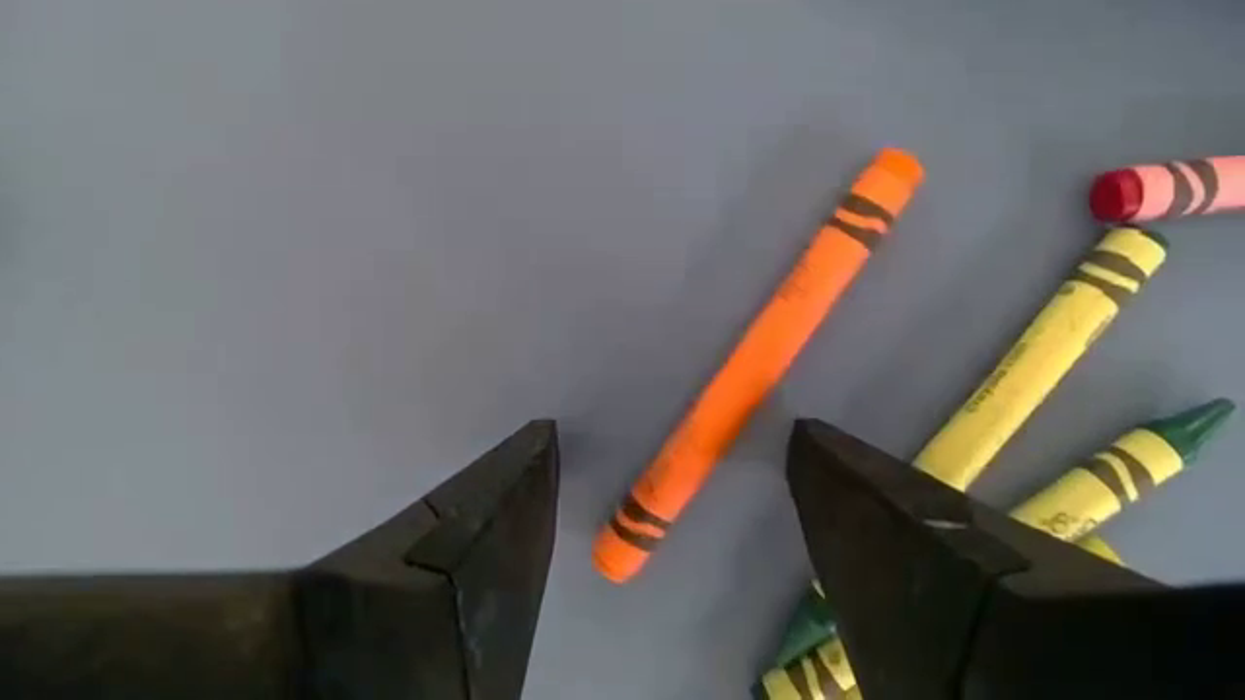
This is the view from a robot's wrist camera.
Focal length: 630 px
A mislabeled point sits on the yellow crayon near x=1109, y=279 although it was supposed to mark the orange crayon near x=831, y=261. Is the mistake an offset to the right or left?
Right
Would the red crayon near x=1181, y=187 be left of centre in a horizontally flipped copy of this image?
Yes
To check whether a tray fits between them, you run a ruler from the yellow crayon near x=1109, y=279 toward the orange crayon near x=831, y=261. Which way in the picture does it point, left or right?
Left
